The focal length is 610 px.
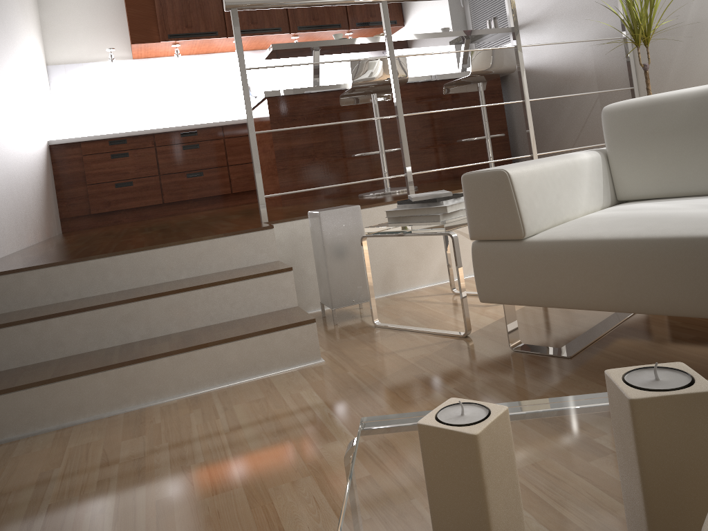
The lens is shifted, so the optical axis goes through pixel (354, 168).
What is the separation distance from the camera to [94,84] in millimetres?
5911

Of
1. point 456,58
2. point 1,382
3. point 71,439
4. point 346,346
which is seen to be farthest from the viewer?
point 456,58

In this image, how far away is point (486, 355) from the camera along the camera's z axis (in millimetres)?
1889

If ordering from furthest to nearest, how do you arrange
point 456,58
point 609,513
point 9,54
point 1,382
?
point 456,58 → point 9,54 → point 1,382 → point 609,513

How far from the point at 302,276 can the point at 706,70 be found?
7.56 ft

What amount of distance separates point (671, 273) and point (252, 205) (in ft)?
13.3

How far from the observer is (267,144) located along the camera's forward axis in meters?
4.31

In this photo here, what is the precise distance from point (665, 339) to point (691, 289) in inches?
20.5

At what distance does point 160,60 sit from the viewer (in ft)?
20.1

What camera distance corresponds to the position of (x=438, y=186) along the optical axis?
3.79 metres

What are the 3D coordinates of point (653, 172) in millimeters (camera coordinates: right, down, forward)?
(981, 13, 1986)

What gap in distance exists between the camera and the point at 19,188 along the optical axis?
3726 millimetres

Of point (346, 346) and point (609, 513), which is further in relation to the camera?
point (346, 346)

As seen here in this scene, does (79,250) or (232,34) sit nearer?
(79,250)

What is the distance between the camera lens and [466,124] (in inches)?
181

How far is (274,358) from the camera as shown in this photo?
202 centimetres

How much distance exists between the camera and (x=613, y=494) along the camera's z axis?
0.65 meters

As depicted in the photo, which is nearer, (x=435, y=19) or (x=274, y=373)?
(x=274, y=373)

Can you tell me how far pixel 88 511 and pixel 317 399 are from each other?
0.65 meters

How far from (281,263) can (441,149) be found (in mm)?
2346

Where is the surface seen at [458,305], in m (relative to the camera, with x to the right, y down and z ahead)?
(0.44, 0.58, 2.57)

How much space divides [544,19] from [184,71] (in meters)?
3.64

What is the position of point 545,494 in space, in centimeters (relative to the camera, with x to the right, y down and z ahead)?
(21, 36, 67)
